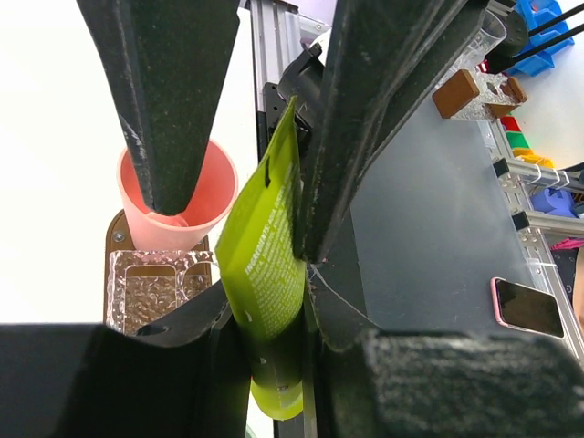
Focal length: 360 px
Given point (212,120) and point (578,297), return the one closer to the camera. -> point (212,120)
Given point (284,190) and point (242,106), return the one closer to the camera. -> point (284,190)
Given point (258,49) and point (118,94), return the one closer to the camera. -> point (118,94)
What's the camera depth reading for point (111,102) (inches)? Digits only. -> 17.2
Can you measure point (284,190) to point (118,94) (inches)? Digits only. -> 1.6
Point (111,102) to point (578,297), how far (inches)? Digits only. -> 40.3
